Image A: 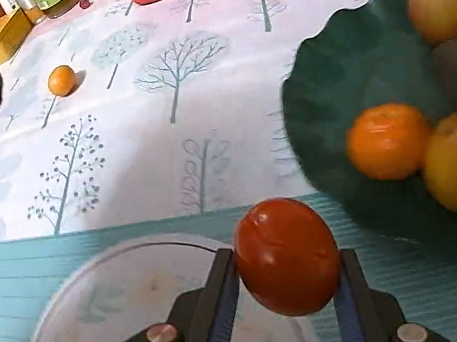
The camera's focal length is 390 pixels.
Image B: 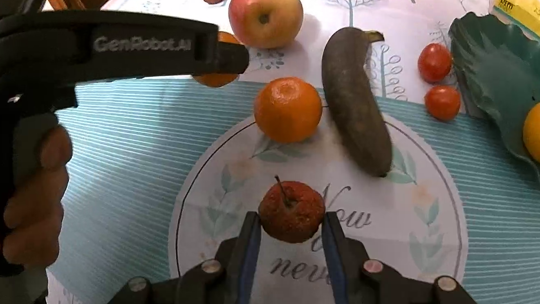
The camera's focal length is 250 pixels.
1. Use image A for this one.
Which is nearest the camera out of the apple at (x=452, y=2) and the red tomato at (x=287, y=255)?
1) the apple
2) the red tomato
2
